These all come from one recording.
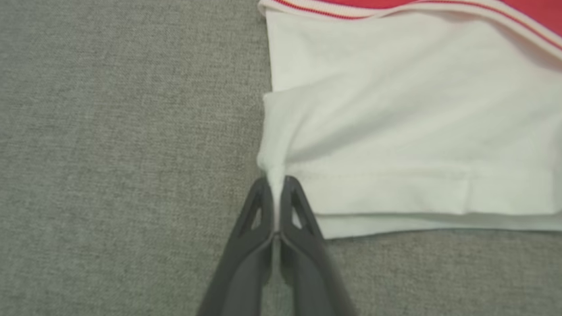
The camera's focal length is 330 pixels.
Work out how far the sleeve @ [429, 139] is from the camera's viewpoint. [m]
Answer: Roughly 0.127 m.
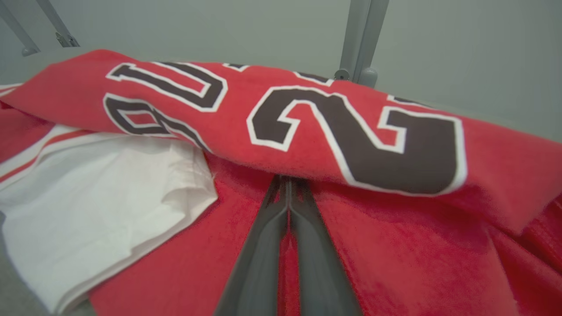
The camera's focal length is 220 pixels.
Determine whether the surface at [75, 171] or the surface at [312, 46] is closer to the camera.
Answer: The surface at [75, 171].
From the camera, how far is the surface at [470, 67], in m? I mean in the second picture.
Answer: Roughly 0.415 m.
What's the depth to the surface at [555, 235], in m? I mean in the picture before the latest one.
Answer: Roughly 0.117 m.
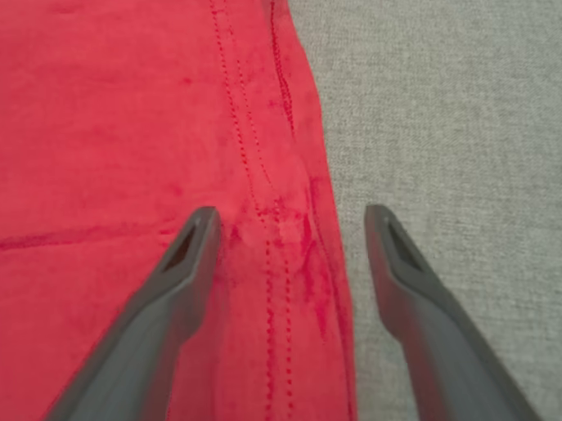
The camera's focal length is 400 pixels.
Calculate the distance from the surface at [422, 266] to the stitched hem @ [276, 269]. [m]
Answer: Roughly 0.037 m.
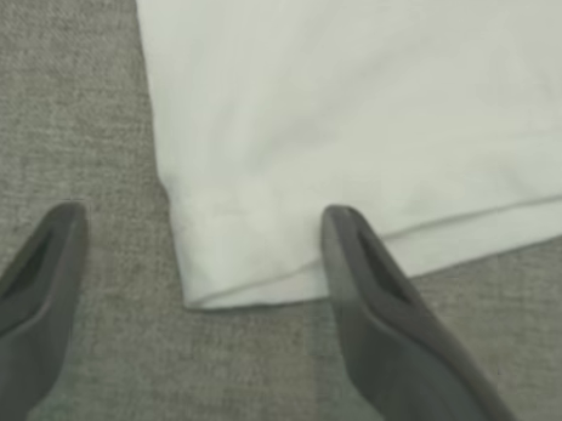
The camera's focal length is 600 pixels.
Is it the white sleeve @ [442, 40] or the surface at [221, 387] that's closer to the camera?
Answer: The surface at [221, 387].
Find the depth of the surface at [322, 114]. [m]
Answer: Roughly 0.117 m.
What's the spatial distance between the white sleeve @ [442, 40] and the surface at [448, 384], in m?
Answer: Roughly 0.074 m.
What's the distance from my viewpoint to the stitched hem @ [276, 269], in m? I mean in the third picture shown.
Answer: Roughly 0.107 m.
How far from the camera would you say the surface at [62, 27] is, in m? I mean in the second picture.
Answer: Roughly 0.740 m.
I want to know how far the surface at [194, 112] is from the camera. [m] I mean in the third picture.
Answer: Roughly 0.131 m.
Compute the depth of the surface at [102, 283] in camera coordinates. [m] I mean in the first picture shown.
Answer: Roughly 0.107 m.
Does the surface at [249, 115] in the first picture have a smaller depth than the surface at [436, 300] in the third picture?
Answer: No.
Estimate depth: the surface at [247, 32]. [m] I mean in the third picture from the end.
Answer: Roughly 0.525 m.
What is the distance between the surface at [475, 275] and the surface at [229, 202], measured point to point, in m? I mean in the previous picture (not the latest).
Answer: Roughly 0.070 m.
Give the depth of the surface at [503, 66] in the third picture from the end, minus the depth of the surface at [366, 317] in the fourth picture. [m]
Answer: 0.303 m.
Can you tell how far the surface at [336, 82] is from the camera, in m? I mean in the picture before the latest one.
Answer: Roughly 0.146 m.
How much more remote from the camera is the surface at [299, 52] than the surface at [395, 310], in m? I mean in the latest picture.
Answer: Roughly 0.033 m.
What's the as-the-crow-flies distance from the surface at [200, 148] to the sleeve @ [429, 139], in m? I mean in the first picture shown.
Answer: Roughly 0.088 m.
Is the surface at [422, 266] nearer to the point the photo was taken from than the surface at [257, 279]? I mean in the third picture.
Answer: Yes.
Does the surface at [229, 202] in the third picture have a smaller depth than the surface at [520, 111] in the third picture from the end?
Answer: Yes.
